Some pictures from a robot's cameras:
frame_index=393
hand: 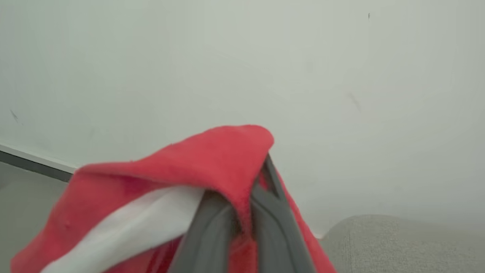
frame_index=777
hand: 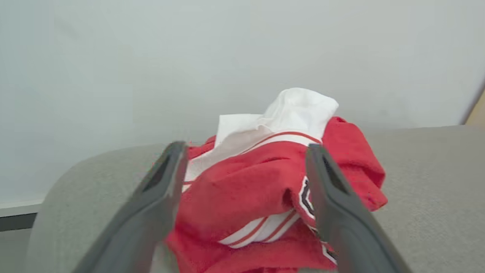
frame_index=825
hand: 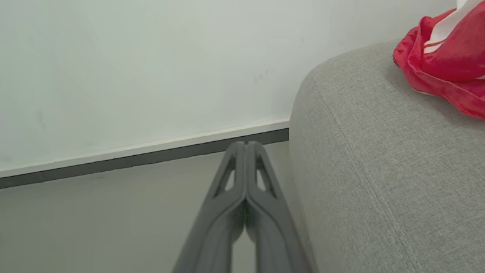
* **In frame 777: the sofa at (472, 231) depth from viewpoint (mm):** 313
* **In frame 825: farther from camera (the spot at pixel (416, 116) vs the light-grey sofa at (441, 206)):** spot at pixel (416, 116)
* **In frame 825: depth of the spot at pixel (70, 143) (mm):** 805
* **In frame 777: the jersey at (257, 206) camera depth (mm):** 193
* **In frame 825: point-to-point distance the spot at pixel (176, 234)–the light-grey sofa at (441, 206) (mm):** 548
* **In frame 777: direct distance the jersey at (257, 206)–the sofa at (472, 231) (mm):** 274
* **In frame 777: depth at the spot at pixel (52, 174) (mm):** 610
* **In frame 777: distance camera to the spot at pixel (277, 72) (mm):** 697
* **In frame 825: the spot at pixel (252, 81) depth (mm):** 717
